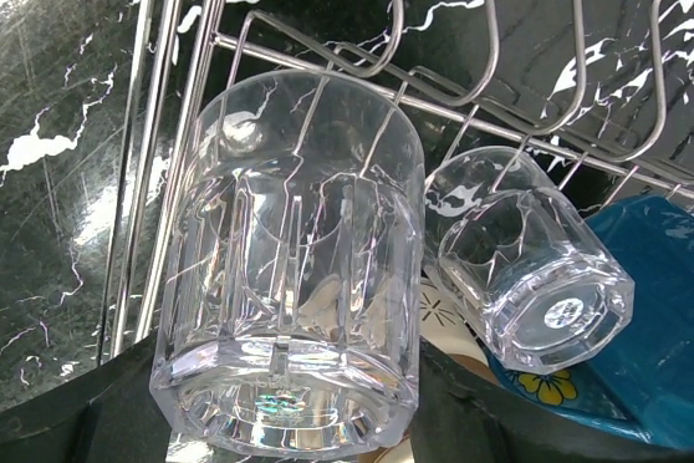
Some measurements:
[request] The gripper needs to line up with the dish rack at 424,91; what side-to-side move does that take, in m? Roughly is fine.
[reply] Right: 0.05m.
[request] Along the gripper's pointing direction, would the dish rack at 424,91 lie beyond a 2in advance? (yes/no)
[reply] Yes.
